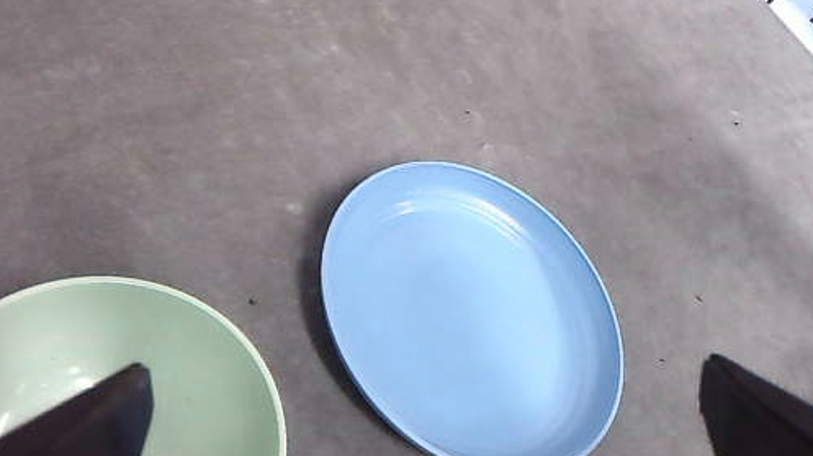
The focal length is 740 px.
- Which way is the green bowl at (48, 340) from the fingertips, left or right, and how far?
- 16.0 centimeters to the left.
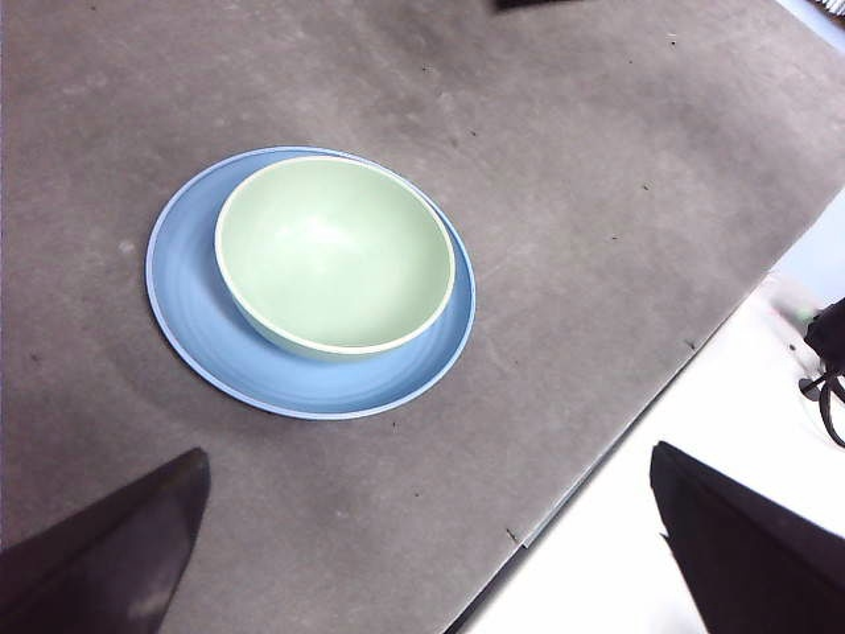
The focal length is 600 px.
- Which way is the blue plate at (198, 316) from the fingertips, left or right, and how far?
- 14.1 centimeters to the left.
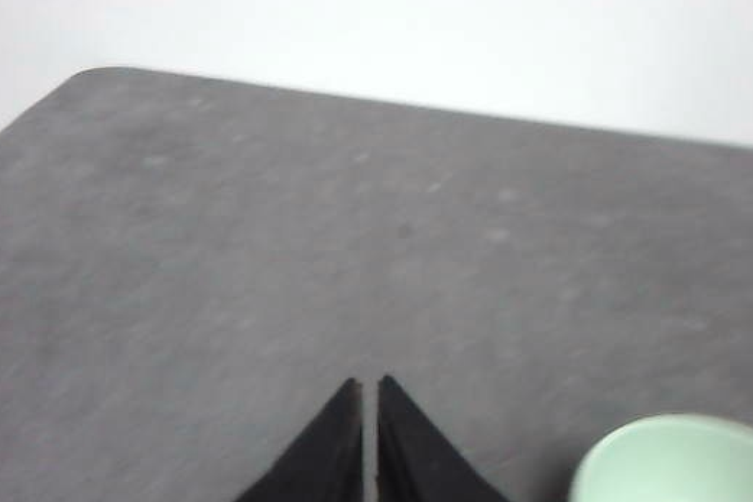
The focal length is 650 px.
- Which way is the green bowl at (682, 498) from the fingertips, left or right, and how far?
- 14.0 centimeters to the right.
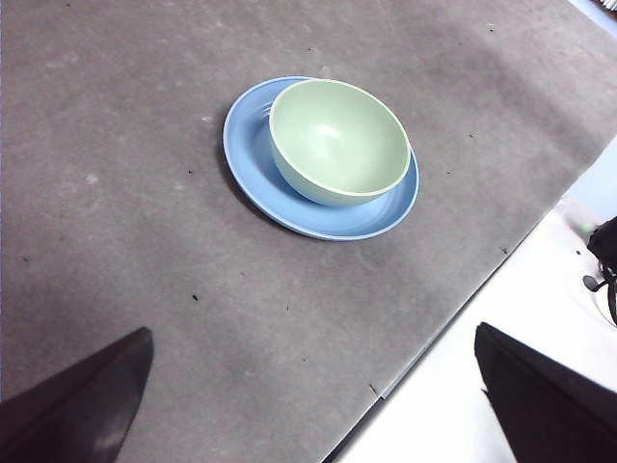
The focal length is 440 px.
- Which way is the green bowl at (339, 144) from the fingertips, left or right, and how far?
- 2.4 centimeters to the right.
